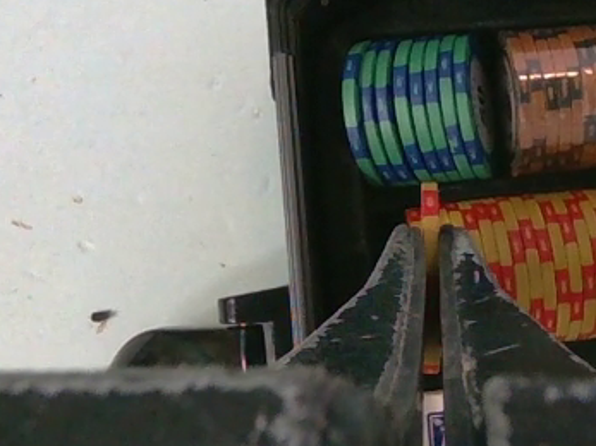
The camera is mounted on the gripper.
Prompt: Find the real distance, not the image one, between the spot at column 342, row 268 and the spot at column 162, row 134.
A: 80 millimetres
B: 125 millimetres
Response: A

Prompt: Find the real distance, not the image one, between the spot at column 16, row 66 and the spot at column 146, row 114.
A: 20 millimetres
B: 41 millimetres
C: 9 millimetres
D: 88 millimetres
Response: B

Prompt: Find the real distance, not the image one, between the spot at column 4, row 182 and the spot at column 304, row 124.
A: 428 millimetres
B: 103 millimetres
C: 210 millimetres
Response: B

